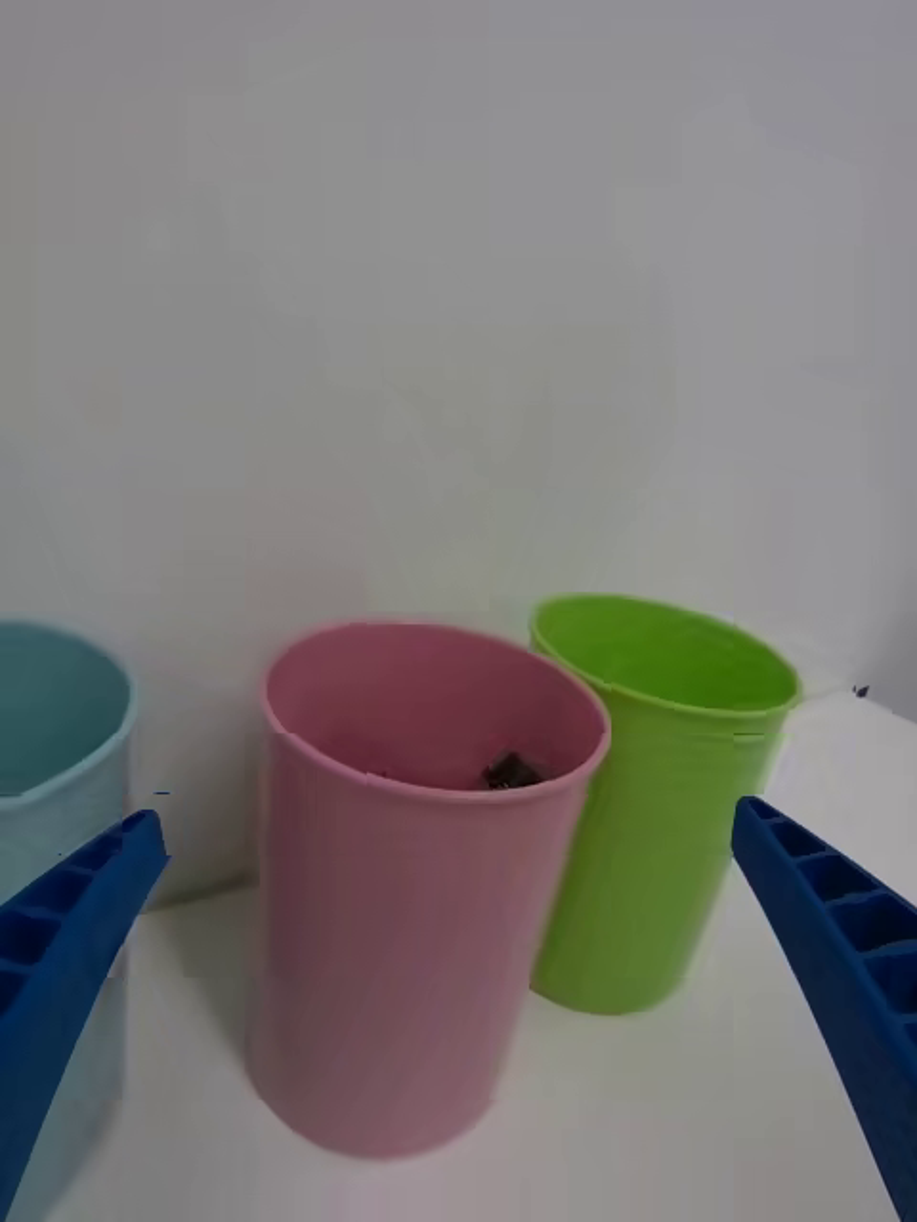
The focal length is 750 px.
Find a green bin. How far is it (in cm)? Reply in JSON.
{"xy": [660, 812], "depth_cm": 40.7}
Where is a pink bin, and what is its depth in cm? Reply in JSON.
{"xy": [409, 883], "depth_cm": 29.6}
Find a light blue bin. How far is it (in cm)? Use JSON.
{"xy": [46, 802], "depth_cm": 24.7}
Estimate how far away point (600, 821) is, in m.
0.42
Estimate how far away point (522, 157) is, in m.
0.42
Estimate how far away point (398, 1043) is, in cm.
33.4
